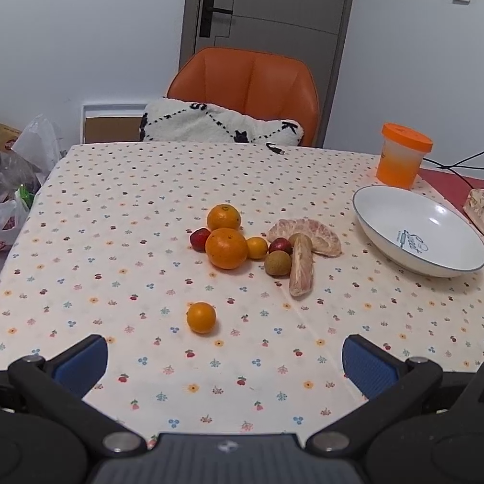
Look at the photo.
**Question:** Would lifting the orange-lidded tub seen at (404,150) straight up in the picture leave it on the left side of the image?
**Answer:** no

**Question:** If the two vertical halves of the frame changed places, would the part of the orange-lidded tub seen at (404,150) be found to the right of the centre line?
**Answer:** no

